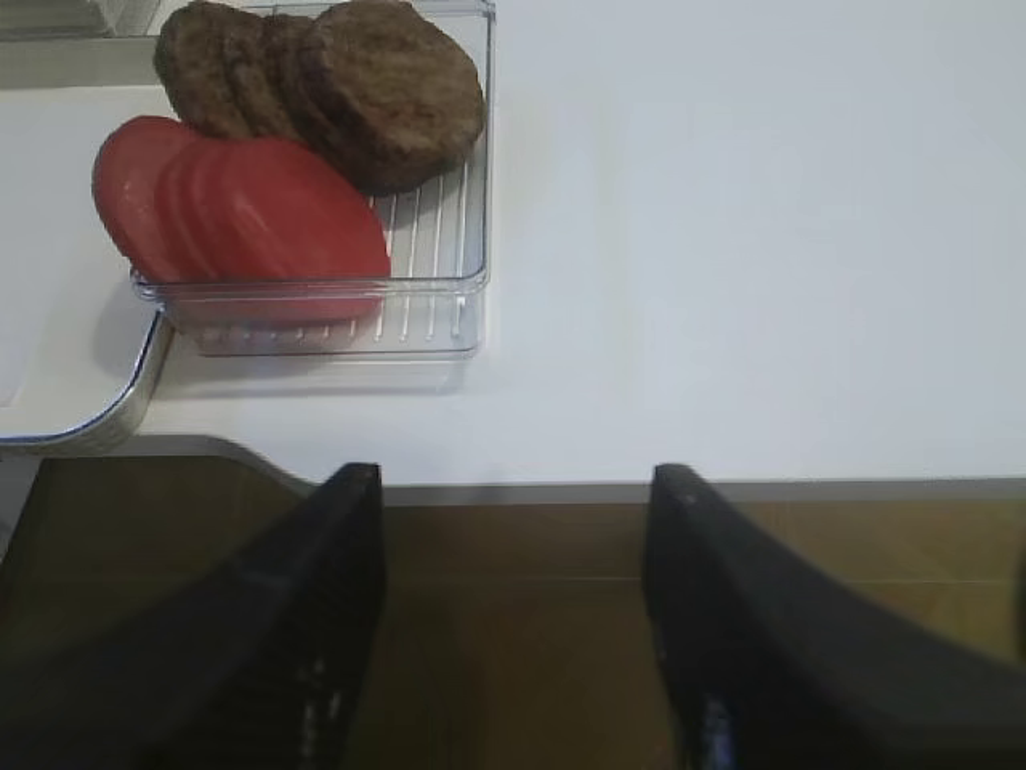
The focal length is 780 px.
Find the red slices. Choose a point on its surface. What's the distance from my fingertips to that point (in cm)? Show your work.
Where the fingertips would meet: at (514, 521), depth ≈ 12.2 cm
Red slices: at (273, 217), depth ≈ 29.7 cm
Ahead = object depth - fingertip depth = 29.7 - 12.2 = 17.5 cm
Right of the fingertips ≈ -9.2 cm
Down from the fingertips ≈ -7.9 cm
Straight-line distance = √(ahead² + right² + down²) = √(17.5² + (-9.2)² + (-7.9)²) = 21.3 cm
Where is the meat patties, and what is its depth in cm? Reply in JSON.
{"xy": [395, 95], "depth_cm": 35.7}
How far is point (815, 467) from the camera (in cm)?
29.4
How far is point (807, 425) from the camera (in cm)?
30.4
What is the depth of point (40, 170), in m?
0.400
